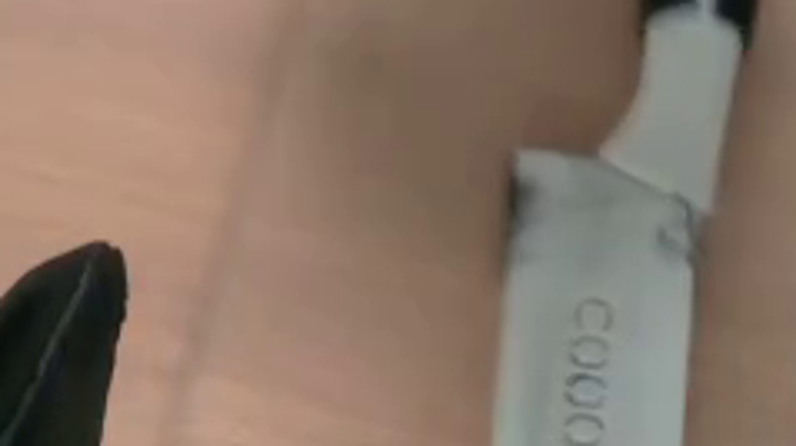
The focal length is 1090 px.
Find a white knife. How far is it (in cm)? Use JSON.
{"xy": [611, 208], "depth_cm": 27.4}
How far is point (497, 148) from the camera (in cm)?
29.4
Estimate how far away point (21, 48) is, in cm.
30.6
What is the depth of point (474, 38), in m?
0.301
